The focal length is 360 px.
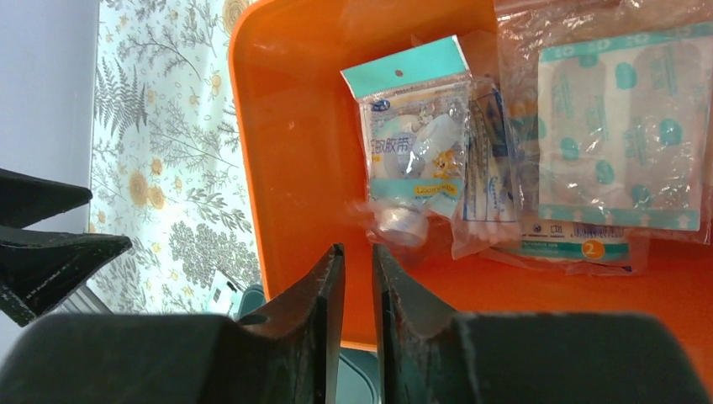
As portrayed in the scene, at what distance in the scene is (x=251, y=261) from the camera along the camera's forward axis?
37.3 cm

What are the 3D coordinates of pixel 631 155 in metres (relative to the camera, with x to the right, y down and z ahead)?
(0.125, -0.024, 0.167)

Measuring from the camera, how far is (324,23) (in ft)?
0.60

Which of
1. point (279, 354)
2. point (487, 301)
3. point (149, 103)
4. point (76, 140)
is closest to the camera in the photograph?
point (279, 354)

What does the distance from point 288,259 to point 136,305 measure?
0.44 meters

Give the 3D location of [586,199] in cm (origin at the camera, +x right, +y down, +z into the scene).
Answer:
(11.4, -0.3, 18.2)

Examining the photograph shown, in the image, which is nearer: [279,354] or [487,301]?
[279,354]

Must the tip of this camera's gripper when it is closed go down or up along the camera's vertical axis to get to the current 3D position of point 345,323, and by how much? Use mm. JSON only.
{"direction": "down", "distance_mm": 38}

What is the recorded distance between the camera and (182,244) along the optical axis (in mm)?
431

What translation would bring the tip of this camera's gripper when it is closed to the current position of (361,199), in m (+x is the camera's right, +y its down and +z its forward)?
(0.002, -0.023, 0.107)

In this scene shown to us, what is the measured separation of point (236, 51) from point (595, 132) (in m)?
0.17

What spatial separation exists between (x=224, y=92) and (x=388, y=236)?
234 millimetres

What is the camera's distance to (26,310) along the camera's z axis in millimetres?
245

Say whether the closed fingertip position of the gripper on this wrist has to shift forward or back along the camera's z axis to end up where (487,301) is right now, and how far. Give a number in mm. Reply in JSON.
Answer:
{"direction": "forward", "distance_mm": 51}

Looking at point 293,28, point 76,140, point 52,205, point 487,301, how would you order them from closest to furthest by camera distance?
1. point 293,28
2. point 487,301
3. point 52,205
4. point 76,140

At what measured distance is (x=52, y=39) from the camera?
48.9 centimetres

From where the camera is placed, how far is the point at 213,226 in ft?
1.30

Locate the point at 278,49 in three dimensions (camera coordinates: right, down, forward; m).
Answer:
(-0.042, -0.080, 0.186)

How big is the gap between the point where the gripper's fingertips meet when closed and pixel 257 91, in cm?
9.6

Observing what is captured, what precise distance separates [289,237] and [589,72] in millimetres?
168

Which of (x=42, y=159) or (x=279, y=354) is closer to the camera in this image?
(x=279, y=354)

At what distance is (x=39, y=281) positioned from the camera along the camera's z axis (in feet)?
0.83

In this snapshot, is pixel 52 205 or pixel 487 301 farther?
pixel 52 205

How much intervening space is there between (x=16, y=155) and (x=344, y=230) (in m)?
0.56

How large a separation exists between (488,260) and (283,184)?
139 millimetres

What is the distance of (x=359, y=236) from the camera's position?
0.25m

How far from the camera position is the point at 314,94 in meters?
0.22
